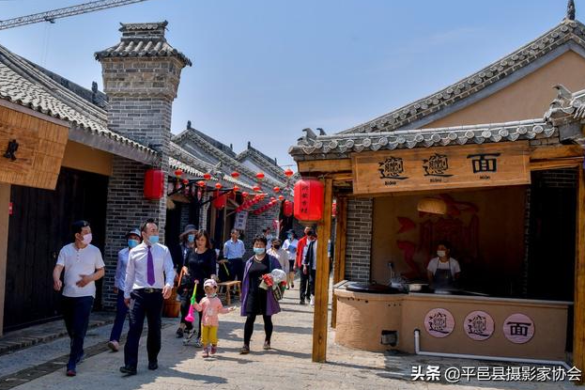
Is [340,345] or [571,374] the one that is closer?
[571,374]

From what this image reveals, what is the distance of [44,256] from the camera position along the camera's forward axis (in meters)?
9.62

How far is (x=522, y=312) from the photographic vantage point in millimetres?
8482

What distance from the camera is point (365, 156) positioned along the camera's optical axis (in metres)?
7.76

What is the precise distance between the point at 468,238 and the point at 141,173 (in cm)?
643

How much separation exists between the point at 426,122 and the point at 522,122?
4770mm

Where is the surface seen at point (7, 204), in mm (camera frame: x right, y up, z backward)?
(-4056, -134, -8471)

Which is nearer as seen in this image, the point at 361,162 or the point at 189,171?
the point at 361,162

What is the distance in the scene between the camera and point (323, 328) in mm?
8005

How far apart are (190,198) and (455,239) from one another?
774 cm

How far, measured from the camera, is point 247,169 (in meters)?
29.1

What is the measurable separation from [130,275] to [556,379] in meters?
5.35

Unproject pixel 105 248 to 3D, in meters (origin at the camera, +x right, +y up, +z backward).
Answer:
(-3.72, -1.07, -11.82)

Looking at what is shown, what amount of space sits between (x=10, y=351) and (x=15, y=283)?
148 centimetres

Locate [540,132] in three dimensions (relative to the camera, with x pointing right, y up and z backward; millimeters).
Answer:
(2942, 735, -7034)

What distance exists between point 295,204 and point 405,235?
3.78 m

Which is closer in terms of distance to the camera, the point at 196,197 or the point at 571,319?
the point at 571,319

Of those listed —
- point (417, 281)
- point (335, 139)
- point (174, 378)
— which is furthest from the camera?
point (417, 281)

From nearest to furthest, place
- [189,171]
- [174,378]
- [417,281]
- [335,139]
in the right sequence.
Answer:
[174,378], [335,139], [417,281], [189,171]

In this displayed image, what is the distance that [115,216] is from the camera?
465 inches

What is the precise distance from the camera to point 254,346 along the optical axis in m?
8.90

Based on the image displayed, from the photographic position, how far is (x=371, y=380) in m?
7.08

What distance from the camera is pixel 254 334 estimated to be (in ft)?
32.8
